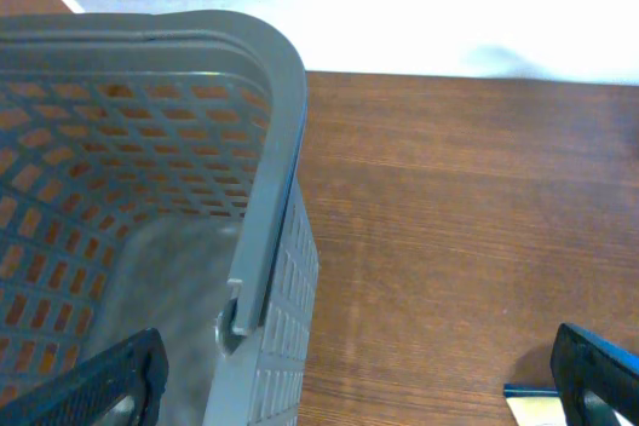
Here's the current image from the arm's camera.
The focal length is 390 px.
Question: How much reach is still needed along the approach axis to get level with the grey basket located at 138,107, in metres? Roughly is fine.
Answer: 0.25 m

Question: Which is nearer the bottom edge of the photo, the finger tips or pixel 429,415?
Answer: Pixel 429,415

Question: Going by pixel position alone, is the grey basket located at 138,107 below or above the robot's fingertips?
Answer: Above

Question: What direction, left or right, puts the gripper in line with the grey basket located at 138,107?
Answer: Left

